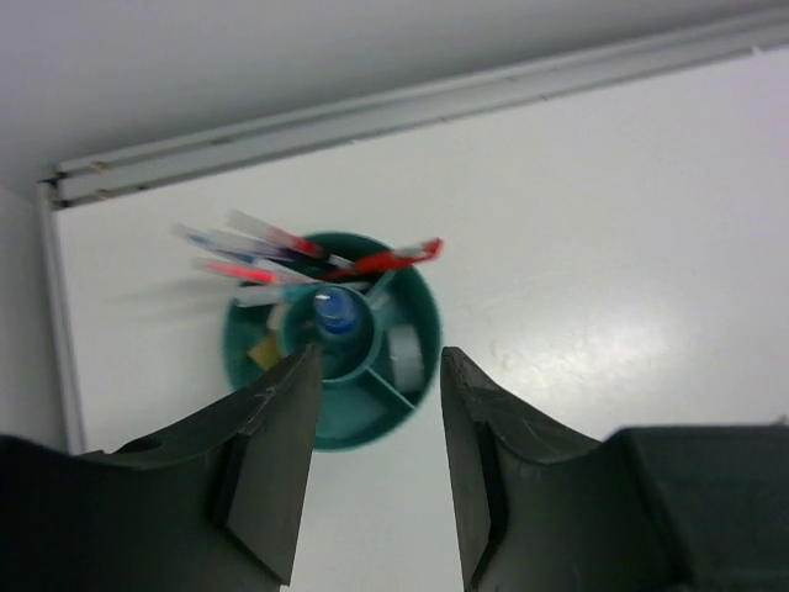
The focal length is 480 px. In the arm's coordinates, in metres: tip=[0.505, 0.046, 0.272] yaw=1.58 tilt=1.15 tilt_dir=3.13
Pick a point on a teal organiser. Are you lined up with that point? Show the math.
Teal organiser: at (360, 431)
Going straight down, the gripper lands at: (382, 398)
Offset right in the image ≈ -0.016 m
Offset up in the image ≈ -0.022 m
Image right, in the arm's axes = (cos(yaw), sin(yaw)) = (cos(1.58), sin(1.58)) = (-0.009, 1.000)
Image up, in the arm's axes = (-sin(yaw), cos(yaw)) = (-1.000, -0.009)
Move = offset right × image right + offset up × image up = -0.016 × (-0.009, 1.000) + (-0.022) × (-1.000, -0.009) = (0.022, -0.016) m
Goal = tip + move = (0.505, 0.046) + (0.022, -0.016) = (0.527, 0.030) m
Length of the move = √(0.022² + (-0.016)²) = 0.027 m
Lined up (within 0.02 m)? 0.027 ≥ 0.02, so no
